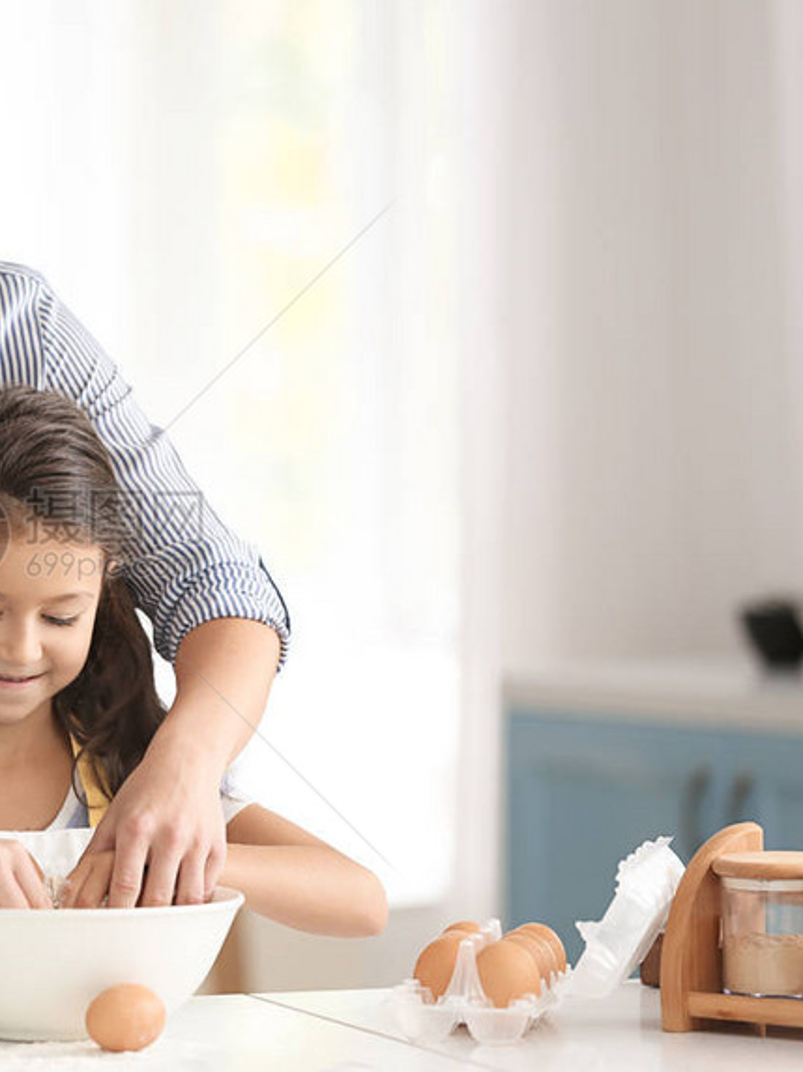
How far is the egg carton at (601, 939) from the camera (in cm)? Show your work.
Endpoints: (394, 1024), (684, 867)
Physical size ≈ 23.3 cm
Apparent size = √((684 − 394)² + (1024 − 867)²) = 330 px
Focal length ≈ 4680 px
Depth = focal length × physical size ÷ apparent size = 4680 × 23.3 ÷ 330 = 330.4 cm
